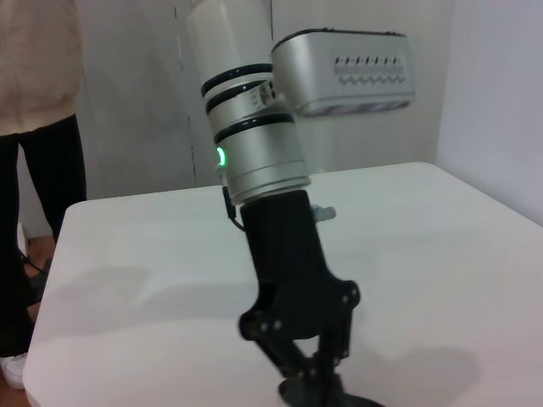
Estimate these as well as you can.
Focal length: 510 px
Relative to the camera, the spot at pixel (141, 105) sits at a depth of 1.967 m.
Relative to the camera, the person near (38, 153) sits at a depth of 1.375 m.
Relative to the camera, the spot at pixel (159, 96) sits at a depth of 1.978 m.
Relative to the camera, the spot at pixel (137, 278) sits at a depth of 0.561 m.
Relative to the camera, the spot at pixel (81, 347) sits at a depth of 0.459 m.
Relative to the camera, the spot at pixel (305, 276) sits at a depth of 0.306 m.
